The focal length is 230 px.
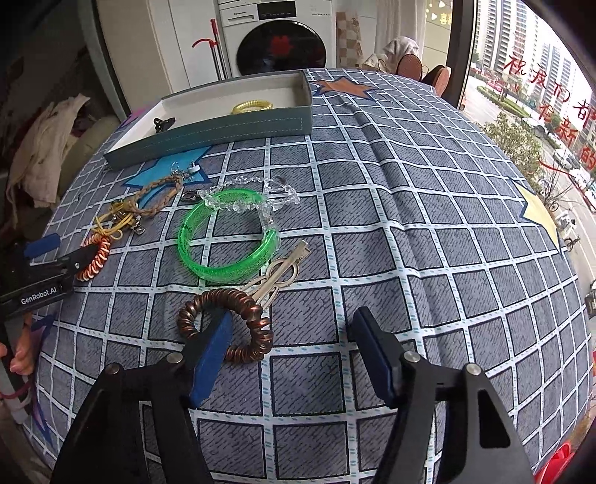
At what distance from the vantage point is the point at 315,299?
13.3cm

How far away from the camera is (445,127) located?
0.248 meters

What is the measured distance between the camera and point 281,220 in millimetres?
167

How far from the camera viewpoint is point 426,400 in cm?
5.1

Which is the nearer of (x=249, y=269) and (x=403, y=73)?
(x=249, y=269)

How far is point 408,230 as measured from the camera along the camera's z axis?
0.153 metres

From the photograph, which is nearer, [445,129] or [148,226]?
[148,226]

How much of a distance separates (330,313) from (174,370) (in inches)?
3.49

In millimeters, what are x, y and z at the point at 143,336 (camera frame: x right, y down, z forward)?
(-100, 56, 125)

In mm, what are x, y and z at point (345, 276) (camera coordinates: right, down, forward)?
(34, 14, 139)

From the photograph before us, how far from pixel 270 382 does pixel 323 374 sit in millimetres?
28

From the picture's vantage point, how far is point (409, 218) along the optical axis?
16.0cm

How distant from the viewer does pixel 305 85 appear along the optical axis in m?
0.278

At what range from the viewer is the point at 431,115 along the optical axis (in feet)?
0.898

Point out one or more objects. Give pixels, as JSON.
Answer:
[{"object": "clear bead bracelet", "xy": [246, 201]}, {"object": "ring", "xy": [283, 272]}, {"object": "green bangle", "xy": [194, 246]}, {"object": "window", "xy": [540, 112]}, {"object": "brown coil hair tie", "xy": [257, 320]}]

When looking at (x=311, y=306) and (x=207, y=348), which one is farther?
(x=311, y=306)

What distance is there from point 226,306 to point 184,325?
2.9 centimetres

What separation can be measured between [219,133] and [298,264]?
18.5 cm
